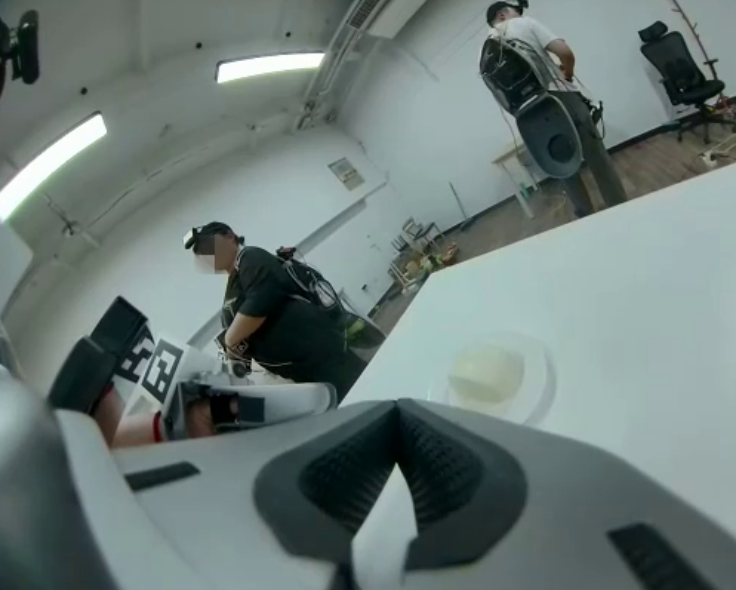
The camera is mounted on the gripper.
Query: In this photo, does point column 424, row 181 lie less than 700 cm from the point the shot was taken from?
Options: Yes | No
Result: Yes
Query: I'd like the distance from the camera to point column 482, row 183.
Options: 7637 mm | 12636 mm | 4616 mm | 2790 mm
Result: 2790 mm
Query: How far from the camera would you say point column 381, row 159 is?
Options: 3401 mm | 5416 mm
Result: 3401 mm
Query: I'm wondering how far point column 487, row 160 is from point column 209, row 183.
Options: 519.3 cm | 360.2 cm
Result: 360.2 cm
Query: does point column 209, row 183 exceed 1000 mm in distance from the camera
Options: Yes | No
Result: Yes
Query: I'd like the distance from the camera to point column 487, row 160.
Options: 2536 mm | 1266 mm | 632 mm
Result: 2536 mm
